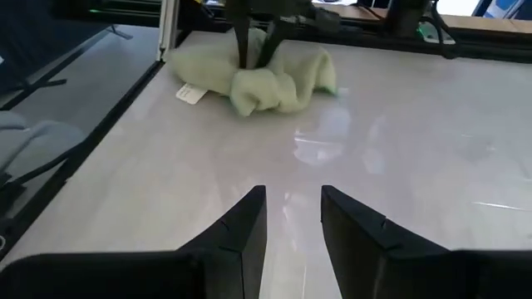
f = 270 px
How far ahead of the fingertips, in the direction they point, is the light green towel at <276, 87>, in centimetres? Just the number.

21.2

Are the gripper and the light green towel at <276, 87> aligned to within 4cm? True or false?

true

